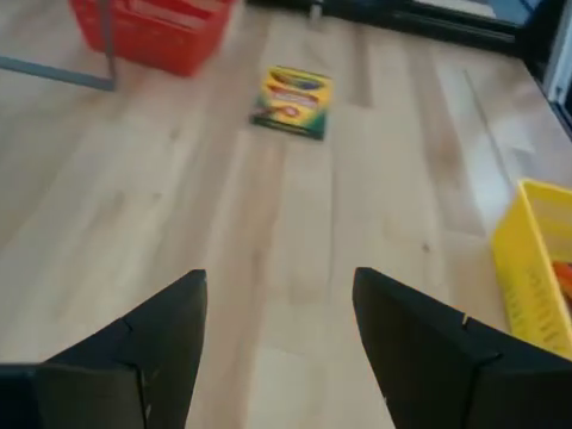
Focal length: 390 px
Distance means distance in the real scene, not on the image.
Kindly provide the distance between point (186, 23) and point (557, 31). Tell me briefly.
Just about 478 mm.
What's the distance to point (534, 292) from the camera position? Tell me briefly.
Depth: 255 mm.
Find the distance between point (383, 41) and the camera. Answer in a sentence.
The depth is 549 mm.
